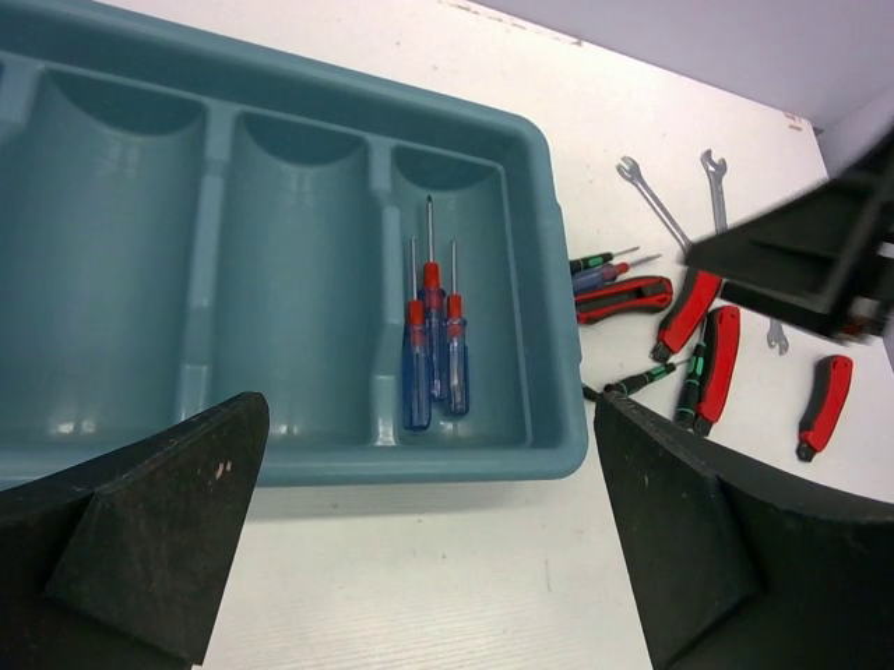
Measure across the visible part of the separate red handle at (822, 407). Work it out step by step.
Real span ≈ 3.7 cm
Edge pixels: (808, 404), (841, 413)
Apparent span = √((841 − 808)² + (413 − 404)²) = 34 px
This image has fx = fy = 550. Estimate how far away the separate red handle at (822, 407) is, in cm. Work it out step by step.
Distance from the camera = focal length × real span ÷ apparent span = 550 × 3.7 ÷ 34 = 59.9 cm
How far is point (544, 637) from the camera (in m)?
0.416
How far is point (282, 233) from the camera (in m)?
0.425
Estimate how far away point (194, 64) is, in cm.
36.6
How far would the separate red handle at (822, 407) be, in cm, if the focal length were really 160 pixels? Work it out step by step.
Distance from the camera = focal length × real span ÷ apparent span = 160 × 3.7 ÷ 34 = 17.4 cm
